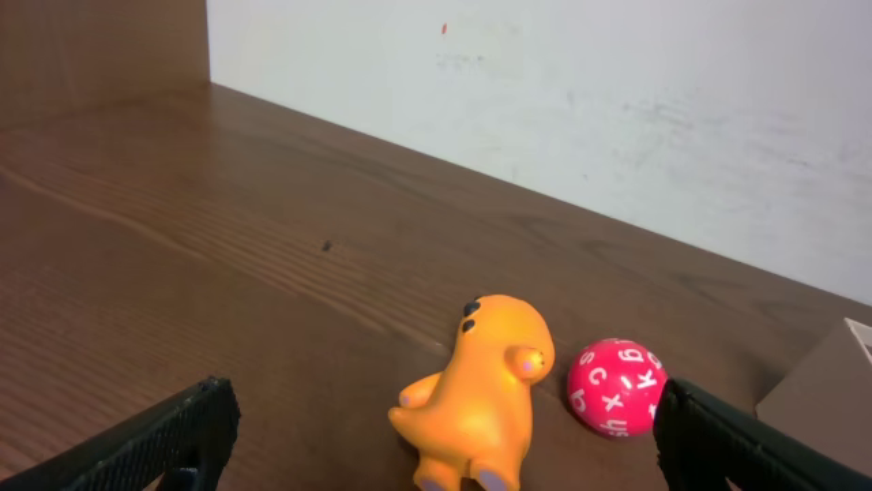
### If you cut the photo vertically between the orange toy and the ball, would the ball be on the left-hand piece?
no

### Suppose the picture is mirrored left-to-right. Is the orange toy then to the right or left of the ball?
right

